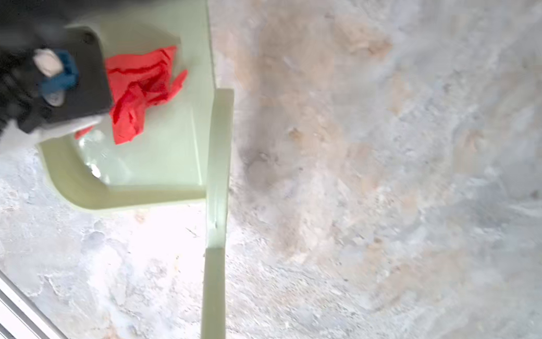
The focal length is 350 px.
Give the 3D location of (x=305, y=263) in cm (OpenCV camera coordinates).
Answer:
(2.3, 6.8, 26.7)

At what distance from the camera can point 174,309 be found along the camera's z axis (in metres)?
0.273

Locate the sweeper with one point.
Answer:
[215, 306]

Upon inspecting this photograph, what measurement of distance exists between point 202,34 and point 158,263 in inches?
6.18

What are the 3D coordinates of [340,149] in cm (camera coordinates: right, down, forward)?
(4.1, -1.0, 24.7)

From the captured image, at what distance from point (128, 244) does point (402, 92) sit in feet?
0.690

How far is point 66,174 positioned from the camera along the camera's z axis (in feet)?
0.753

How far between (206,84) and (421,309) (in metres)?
0.221

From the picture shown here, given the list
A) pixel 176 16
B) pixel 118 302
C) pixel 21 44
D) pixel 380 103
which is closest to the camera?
pixel 21 44

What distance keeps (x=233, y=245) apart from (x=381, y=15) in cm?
16.2

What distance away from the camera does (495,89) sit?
24.4 centimetres

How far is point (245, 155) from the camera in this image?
0.244 meters

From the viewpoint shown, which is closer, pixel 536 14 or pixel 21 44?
pixel 21 44

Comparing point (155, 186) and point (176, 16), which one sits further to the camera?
point (155, 186)

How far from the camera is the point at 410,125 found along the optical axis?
24.6 centimetres

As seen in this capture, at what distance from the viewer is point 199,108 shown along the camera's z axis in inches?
9.22

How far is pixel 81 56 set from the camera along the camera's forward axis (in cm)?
13.0

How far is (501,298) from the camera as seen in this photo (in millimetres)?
282
